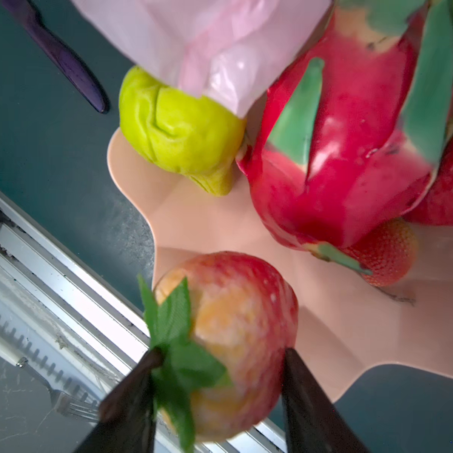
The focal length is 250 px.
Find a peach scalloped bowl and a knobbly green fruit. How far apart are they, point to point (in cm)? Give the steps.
Peach scalloped bowl: pixel (355, 313), depth ≈ 18.1 cm
Knobbly green fruit: pixel (178, 133), depth ≈ 11.7 cm
Difference in the image plane ≈ 15.3 cm
Depth difference = 18.1 - 11.7 = 6.4 cm
Distance = sqrt(difference in the image plane^2 + depth difference^2) = sqrt(15.3^2 + 6.4^2) = 16.6 cm
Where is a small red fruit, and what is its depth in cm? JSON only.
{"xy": [386, 251], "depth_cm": 14.8}
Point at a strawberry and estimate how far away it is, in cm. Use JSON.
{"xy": [237, 333], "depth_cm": 7.7}
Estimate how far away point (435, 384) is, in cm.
19.9
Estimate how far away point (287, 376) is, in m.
0.086
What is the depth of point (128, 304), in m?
0.247
